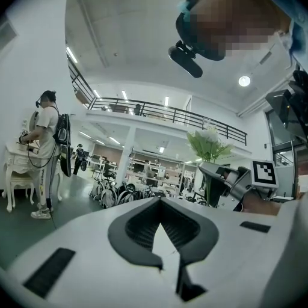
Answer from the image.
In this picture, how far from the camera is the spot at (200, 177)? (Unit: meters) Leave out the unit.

5.839

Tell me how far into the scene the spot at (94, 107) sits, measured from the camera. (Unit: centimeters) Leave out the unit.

360.1

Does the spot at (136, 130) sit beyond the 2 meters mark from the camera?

yes

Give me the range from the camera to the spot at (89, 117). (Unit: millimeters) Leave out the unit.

3315

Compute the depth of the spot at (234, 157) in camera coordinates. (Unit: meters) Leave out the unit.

3.616

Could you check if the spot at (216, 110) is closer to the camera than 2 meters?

no

